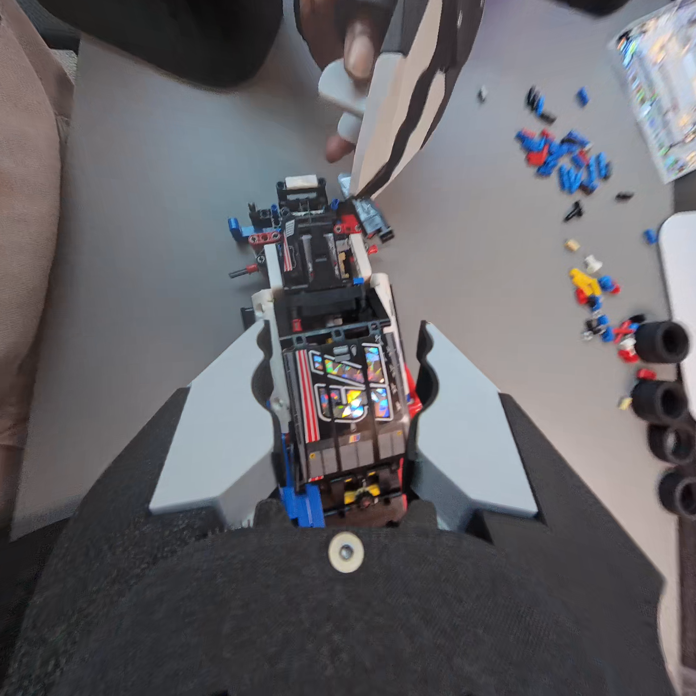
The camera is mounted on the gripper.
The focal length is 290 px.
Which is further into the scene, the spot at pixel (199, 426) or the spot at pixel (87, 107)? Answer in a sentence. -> Between the spot at pixel (199, 426) and the spot at pixel (87, 107), the object deeper in the scene is the spot at pixel (87, 107).
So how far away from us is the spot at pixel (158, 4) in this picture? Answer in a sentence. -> The distance from the camera to the spot at pixel (158, 4) is 22.0 cm.
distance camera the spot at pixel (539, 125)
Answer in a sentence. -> The depth at the spot at pixel (539, 125) is 29.6 cm.
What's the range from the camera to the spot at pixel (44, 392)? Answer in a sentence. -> The spot at pixel (44, 392) appears at a camera distance of 21.2 cm.
